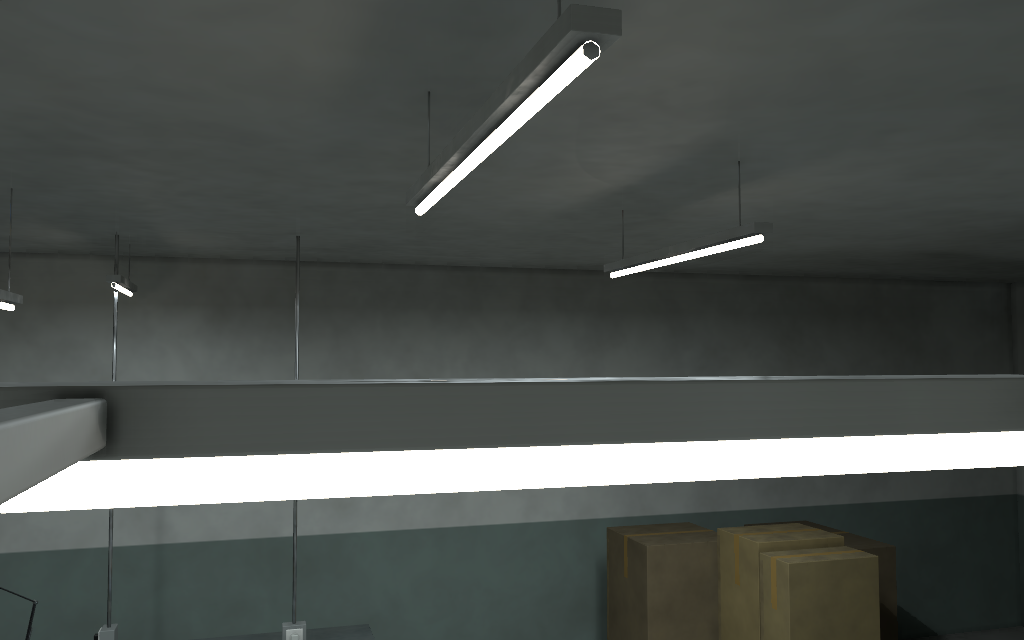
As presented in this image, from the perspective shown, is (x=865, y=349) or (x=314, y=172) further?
(x=865, y=349)

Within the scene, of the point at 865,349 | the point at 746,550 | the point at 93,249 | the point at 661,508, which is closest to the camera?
the point at 746,550

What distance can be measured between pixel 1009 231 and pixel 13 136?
451.2 centimetres

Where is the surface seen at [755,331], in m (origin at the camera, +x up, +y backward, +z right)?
(-0.089, -6.628, 1.883)

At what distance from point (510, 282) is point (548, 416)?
5.691 meters

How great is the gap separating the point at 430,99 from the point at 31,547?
4.407m

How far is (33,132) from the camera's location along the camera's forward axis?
2.518m

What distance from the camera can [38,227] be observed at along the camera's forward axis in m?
4.260

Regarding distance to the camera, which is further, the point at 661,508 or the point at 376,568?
the point at 661,508

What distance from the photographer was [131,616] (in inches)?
207.67

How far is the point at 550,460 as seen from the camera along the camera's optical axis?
0.437 m

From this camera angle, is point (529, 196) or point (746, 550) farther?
point (746, 550)

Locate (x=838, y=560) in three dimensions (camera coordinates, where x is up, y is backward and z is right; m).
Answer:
(-1.247, -4.445, 1.693)

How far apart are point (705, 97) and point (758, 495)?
496.3 centimetres

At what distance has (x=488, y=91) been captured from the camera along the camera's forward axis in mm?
2149

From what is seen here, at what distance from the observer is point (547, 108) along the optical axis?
229.4 cm

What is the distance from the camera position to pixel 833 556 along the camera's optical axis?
4508 millimetres

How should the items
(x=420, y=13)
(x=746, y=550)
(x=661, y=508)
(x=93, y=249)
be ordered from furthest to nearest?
1. (x=661, y=508)
2. (x=93, y=249)
3. (x=746, y=550)
4. (x=420, y=13)

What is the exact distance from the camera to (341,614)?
563.4 cm

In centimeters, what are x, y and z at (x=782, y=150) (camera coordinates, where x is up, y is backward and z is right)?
(54.5, -275.4, 86.9)

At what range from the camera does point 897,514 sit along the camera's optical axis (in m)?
6.919

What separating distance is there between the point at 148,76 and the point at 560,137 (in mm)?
1152

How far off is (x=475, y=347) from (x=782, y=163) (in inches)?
131.89
